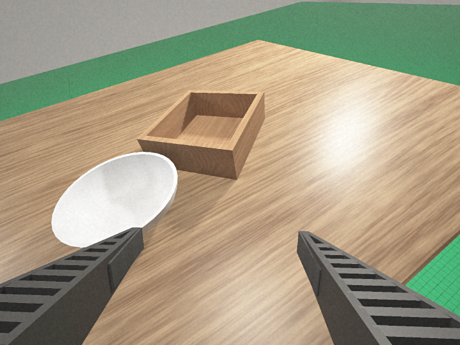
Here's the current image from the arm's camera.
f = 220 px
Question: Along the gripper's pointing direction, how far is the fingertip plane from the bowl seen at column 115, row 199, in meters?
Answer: 0.085 meters

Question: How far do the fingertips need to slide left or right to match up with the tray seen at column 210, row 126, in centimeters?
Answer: left: 2.7 centimeters

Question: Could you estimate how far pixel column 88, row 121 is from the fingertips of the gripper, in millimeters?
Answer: 357 millimeters

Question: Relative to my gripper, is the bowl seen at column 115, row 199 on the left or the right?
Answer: left

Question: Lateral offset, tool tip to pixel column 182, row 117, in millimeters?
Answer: left: 64 millimeters

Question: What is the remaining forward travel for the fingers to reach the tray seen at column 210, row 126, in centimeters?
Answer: 18.5 centimeters

